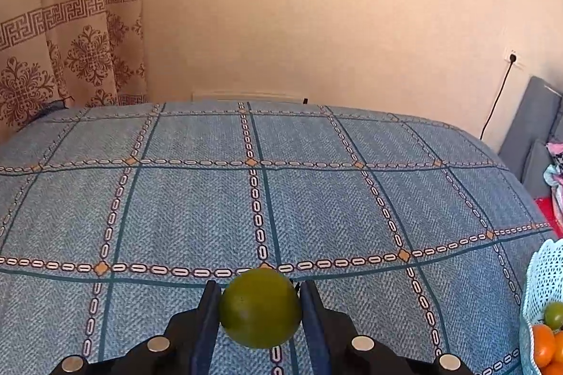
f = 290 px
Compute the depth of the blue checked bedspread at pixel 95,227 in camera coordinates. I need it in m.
Approximately 0.226m.
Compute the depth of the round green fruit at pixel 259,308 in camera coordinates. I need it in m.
Approximately 0.108m.
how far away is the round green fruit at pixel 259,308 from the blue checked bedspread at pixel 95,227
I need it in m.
Approximately 0.187m.
